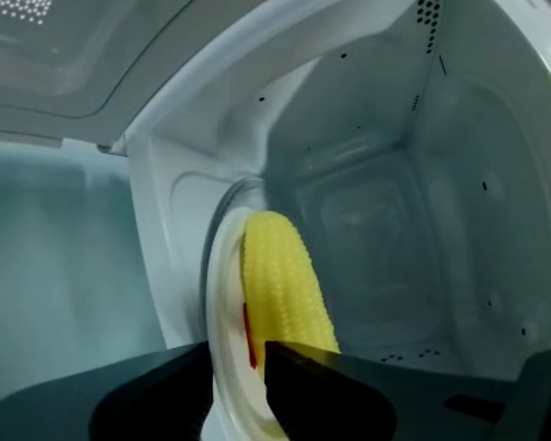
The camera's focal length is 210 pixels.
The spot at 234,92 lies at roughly 5 inches from the camera.
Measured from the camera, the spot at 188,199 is 5 inches away.
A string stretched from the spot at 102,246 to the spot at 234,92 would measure 5 inches.
